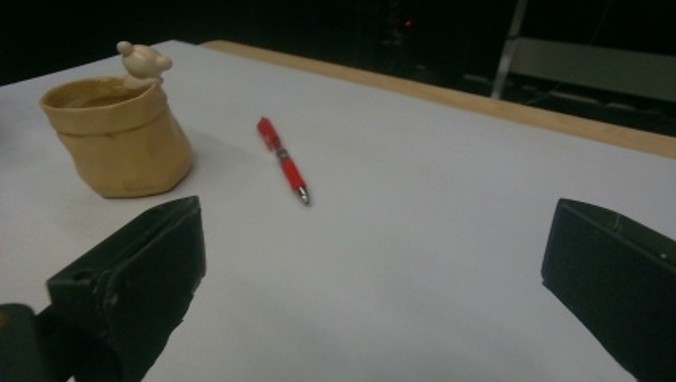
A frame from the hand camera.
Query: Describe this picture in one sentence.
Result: Between two dark gripper jaws, a red pen lies on a white tabletop near a tan, sack-shaped pot with a small pale animal figure on its rim.
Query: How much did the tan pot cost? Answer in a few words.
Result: Can't tell from the photo.
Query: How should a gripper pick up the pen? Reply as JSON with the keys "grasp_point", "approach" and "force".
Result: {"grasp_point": "middle of the barrel", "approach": "from above, with the jaws closing across the pen's narrow width", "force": "gentle but firm"}
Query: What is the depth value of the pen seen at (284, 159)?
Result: Around 29.9 cm
